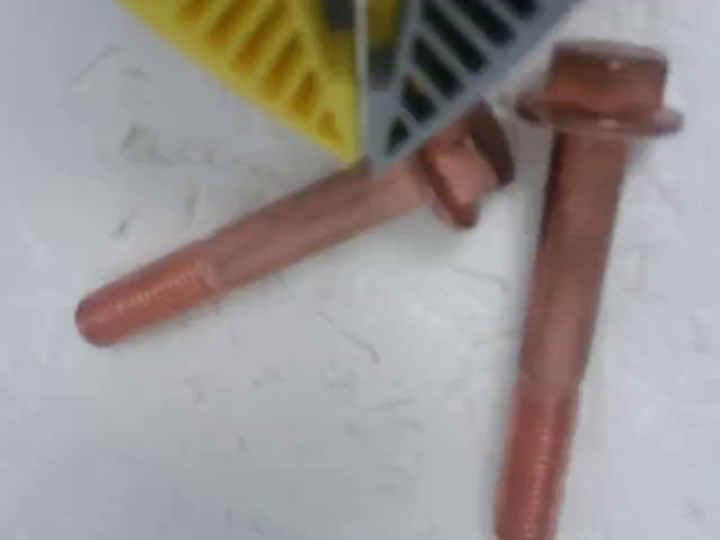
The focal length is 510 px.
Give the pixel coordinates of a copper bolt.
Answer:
(281, 248)

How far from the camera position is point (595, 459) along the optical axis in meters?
0.14

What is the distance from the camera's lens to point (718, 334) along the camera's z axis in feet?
0.42
